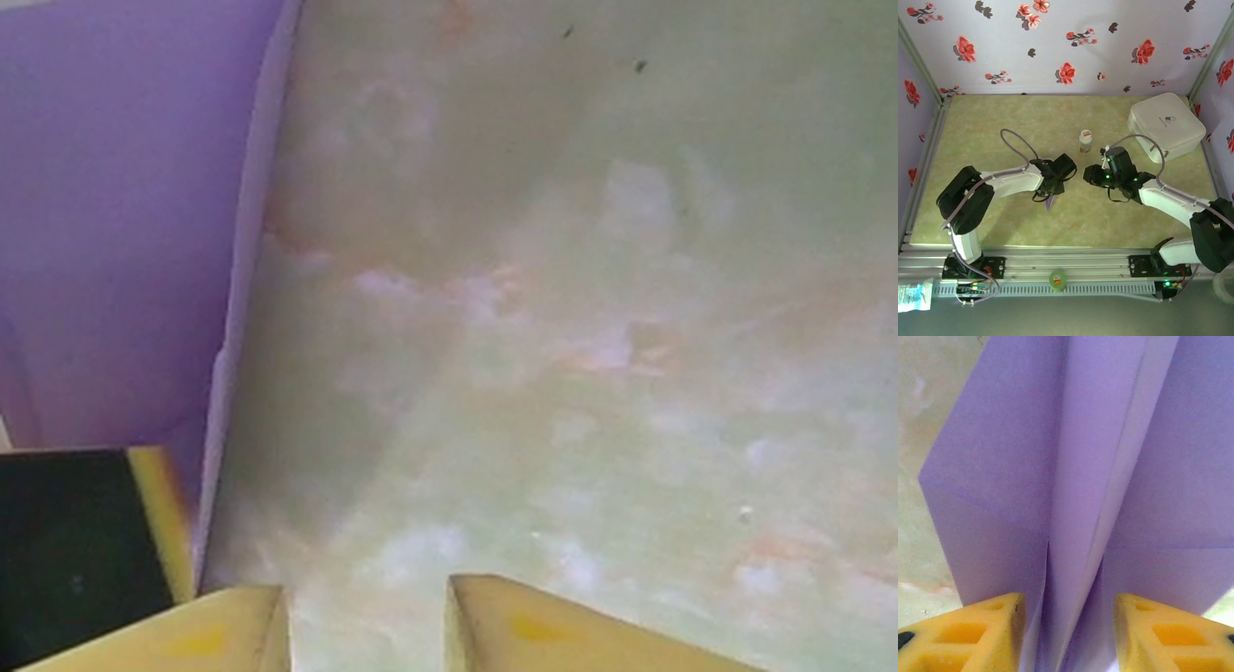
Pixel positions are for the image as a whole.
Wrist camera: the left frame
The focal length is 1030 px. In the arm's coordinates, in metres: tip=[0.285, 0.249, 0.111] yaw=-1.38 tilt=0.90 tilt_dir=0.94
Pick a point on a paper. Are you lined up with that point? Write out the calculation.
Paper: pixel (129, 200)
Spot straight below the gripper: (755, 522)
Gap right in the picture ~ -0.136 m
Gap up in the picture ~ 0.072 m
Picture right, in the arm's axes = (cos(yaw), sin(yaw)) = (cos(-1.38), sin(-1.38)) = (0.190, -0.982)
Picture up, in the arm's axes = (-sin(yaw), cos(yaw)) = (0.982, 0.190)
Move = gap right * picture right + gap up * picture up = -0.136 * (0.190, -0.982) + 0.072 * (0.982, 0.190) = (0.045, 0.147) m
Goal = tip + move = (0.285, 0.249) + (0.045, 0.147) = (0.330, 0.396) m
Distance to move = sqrt(0.045**2 + 0.147**2) = 0.154 m
Lined up (within 0.02 m)? 0.154 >= 0.02, so no
